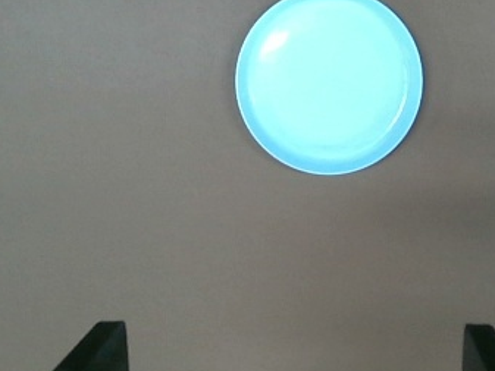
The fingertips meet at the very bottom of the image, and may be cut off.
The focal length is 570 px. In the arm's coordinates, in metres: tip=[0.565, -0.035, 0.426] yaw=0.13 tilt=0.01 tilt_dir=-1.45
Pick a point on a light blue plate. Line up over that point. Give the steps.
Light blue plate: pixel (328, 75)
Going straight down, the gripper lands at: (321, 161)
Error right in the image ≈ 0.008 m
Error up in the image ≈ 0.088 m
Image right, in the arm's axes = (cos(yaw), sin(yaw)) = (cos(0.13), sin(0.13)) = (0.992, 0.130)
Image up, in the arm's axes = (-sin(yaw), cos(yaw)) = (-0.130, 0.992)
Move = error right × image right + error up × image up = 0.008 × (0.992, 0.130) + 0.088 × (-0.130, 0.992) = (-0.004, 0.088) m
New position = tip + move = (0.565, -0.035) + (-0.004, 0.088) = (0.561, 0.053) m
Distance to move = √((-0.004)² + 0.088²) = 0.088 m
Lined up already (within 0.02 m)? 0.088 ≥ 0.02, so no
